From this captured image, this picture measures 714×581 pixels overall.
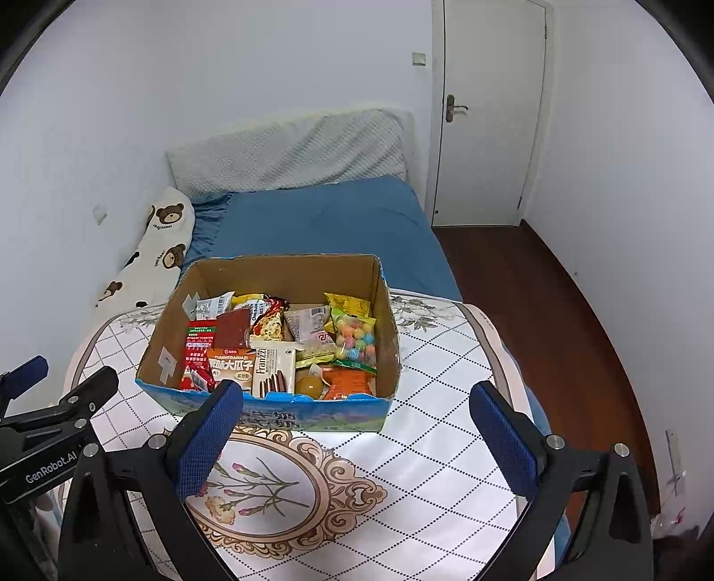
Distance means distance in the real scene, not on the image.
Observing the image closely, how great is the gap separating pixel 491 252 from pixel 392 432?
1793 millimetres

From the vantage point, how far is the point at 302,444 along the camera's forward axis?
1.116 feet

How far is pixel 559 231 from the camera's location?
5.135 ft

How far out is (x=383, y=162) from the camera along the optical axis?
1525 millimetres

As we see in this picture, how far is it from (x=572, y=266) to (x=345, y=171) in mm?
1684

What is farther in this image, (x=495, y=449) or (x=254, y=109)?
(x=254, y=109)

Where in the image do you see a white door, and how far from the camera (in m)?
[487, 112], 1.320 m

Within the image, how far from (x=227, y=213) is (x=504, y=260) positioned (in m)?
1.831

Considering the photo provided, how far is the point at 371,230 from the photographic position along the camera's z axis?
122.2 centimetres

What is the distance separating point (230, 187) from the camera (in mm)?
1509

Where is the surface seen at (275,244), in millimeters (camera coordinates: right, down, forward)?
(-362, -265, 1197)

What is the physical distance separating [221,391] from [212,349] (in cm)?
31.6

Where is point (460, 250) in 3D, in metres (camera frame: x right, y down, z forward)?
(0.732, -0.367, 1.805)

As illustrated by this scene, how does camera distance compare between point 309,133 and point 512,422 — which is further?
point 309,133

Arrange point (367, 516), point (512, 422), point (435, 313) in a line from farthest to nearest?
point (435, 313) → point (367, 516) → point (512, 422)

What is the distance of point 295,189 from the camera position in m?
1.520

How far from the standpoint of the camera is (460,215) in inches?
76.96

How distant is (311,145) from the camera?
1418mm
